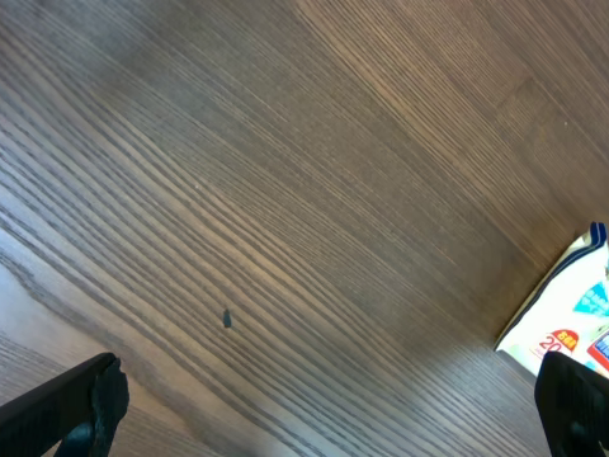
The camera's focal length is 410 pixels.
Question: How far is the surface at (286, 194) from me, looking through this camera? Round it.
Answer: 11 inches.

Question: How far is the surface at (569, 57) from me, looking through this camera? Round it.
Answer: 12 inches.

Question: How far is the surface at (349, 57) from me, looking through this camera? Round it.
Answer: 11 inches.

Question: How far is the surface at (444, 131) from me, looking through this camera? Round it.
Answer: 12 inches.

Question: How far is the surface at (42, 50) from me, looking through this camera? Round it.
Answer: 10 inches.

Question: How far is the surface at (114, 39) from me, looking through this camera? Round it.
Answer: 10 inches.

